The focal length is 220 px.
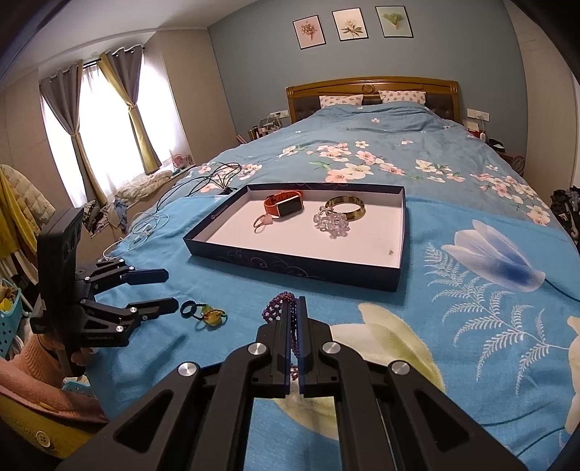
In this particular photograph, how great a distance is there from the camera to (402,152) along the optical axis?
2.635 feet

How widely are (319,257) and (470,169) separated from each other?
2.644ft

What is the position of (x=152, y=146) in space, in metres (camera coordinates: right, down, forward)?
(-1.612, -1.211, 2.012)

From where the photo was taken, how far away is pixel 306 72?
1833mm

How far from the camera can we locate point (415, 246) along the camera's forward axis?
0.796 ft

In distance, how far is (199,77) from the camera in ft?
6.420

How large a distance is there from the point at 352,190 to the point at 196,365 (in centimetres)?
34.3

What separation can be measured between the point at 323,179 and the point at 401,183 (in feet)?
0.710

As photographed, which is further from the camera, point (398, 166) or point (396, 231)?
point (398, 166)

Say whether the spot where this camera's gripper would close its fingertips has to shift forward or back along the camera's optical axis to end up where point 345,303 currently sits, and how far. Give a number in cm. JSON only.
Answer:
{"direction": "forward", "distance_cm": 7.8}

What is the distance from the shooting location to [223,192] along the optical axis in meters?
0.775

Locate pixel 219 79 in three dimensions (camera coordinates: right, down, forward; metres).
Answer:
(-0.957, -2.301, 2.215)

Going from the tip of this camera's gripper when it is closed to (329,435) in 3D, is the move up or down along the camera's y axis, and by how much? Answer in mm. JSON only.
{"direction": "down", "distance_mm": 93}

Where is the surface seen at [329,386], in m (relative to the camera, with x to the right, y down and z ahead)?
(0.013, 0.046, 0.066)

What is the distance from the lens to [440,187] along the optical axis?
0.501 m

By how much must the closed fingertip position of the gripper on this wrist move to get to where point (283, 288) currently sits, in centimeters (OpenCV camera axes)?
(-1.0, 0.4, 11.1)

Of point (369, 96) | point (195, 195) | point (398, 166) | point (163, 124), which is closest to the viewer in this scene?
point (398, 166)

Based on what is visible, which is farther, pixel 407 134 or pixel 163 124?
pixel 163 124

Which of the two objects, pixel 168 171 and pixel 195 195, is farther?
pixel 168 171

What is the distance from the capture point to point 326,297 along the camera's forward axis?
217mm

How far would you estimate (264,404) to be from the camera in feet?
0.470

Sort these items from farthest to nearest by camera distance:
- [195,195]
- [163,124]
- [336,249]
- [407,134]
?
[163,124], [407,134], [195,195], [336,249]

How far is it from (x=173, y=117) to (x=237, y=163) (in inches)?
68.79

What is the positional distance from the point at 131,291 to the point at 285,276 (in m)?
0.254

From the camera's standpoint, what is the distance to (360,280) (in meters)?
0.211

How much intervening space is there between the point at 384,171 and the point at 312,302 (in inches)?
21.27

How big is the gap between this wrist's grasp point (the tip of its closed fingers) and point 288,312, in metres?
0.022
